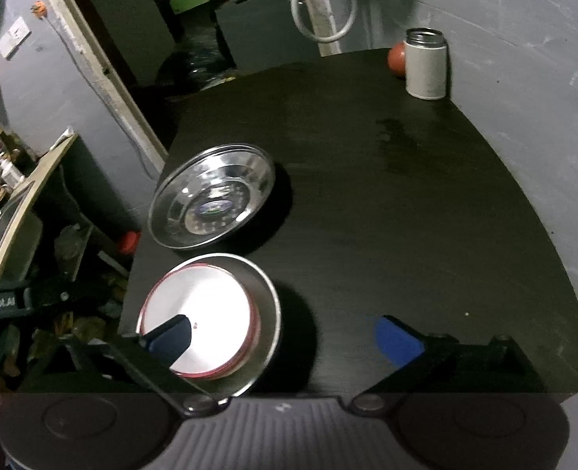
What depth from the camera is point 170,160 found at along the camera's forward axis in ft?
1.499

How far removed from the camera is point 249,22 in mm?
930

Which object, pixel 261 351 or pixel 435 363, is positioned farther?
pixel 261 351

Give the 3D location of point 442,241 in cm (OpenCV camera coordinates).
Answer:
(14.2, 0.5, 24.4)

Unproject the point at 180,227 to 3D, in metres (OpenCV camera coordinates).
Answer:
(-0.128, -0.009, 0.327)

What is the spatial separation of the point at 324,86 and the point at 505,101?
12.42 inches

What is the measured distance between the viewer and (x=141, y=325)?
197 millimetres

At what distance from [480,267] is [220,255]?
0.228 metres

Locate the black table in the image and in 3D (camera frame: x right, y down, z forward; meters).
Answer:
(399, 210), at (0.110, -0.025, 0.277)

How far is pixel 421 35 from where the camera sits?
310mm

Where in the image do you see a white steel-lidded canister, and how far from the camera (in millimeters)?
(425, 65), 336 millimeters

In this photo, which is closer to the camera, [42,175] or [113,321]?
[42,175]

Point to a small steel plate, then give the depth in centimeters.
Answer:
[267, 309], 20.2 centimeters

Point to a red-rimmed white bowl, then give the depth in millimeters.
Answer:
(206, 321), 207 millimeters

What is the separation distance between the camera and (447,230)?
0.816ft

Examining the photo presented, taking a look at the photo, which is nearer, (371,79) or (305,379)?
(305,379)

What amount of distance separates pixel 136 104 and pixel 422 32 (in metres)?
0.960

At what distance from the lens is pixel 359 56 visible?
0.529 m

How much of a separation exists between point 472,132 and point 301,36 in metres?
0.982

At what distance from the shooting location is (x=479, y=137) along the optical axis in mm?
310

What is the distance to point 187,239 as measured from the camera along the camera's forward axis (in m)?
0.308

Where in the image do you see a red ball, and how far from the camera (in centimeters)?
(397, 61), 40.2 centimeters
